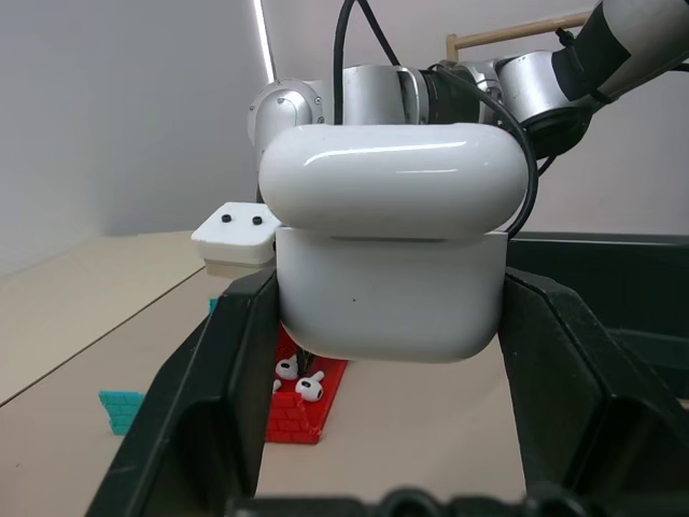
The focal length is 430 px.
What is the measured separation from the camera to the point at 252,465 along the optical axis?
7.0 centimetres

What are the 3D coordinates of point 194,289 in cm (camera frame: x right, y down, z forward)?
(-18.4, 3.5, 51.9)

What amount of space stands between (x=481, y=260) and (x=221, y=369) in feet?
0.177

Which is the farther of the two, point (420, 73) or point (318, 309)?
point (420, 73)

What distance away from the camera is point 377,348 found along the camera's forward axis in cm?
9.2

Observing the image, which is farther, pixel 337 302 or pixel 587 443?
pixel 337 302

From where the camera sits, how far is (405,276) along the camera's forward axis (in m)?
0.088

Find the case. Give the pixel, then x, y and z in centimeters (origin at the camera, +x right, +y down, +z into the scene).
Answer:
[390, 252], at (0.9, -0.2, 8.8)

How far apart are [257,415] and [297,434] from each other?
0.605 feet

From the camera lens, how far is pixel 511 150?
75mm

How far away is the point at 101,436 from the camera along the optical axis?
0.272 meters

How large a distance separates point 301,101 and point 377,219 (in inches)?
8.12

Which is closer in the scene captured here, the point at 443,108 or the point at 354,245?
the point at 354,245

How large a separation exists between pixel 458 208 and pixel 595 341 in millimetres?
31

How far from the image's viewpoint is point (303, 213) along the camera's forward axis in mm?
80

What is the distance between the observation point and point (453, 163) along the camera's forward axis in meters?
0.074

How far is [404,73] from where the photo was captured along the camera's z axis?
10.84 inches

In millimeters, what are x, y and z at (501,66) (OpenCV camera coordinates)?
(115, -144, 308)
